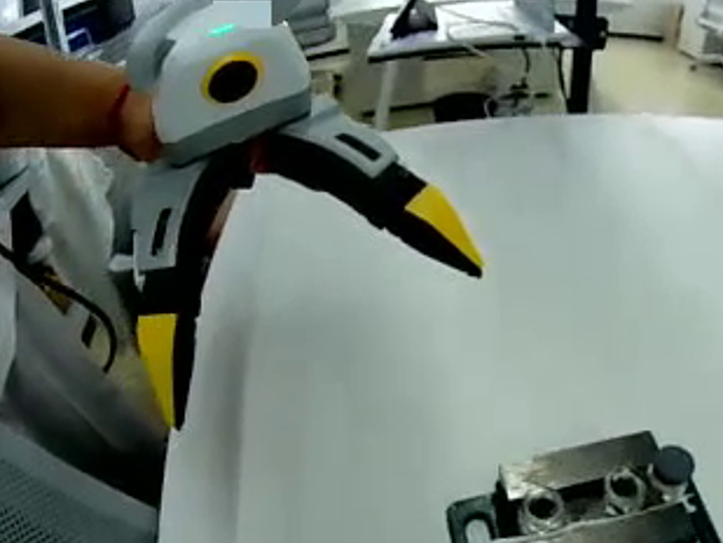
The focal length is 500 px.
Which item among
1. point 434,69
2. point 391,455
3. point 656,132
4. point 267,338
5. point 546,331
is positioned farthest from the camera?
point 434,69

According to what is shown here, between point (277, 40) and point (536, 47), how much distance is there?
531 millimetres

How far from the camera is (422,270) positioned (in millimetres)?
397

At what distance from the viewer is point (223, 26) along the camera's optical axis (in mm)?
202

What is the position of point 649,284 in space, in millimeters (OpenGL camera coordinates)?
(219, -3, -337)

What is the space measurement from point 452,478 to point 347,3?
248.1cm

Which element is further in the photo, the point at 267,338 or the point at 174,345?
the point at 267,338

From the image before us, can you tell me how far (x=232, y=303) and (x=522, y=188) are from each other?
0.292m

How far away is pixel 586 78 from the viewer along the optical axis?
0.772 meters

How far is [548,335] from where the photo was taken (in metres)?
0.317

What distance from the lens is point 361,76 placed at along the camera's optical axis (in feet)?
10.774

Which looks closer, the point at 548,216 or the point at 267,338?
the point at 267,338

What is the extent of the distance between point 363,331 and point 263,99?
18.7 cm

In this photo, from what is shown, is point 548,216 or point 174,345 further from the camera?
point 548,216

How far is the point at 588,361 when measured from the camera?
29.2cm

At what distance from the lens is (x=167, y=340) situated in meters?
0.204

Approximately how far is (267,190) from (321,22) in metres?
3.102

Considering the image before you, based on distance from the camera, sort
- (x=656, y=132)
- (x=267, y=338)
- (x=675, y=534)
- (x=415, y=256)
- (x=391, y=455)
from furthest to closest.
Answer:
(x=656, y=132) > (x=415, y=256) > (x=267, y=338) > (x=391, y=455) > (x=675, y=534)

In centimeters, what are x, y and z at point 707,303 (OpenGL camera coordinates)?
(26.0, -1.4, -31.0)

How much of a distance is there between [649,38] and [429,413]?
16.003 feet

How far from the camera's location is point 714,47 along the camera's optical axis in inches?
119.29

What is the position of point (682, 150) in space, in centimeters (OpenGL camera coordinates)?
(37.5, 17.1, -51.0)

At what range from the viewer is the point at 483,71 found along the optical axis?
270.4 centimetres
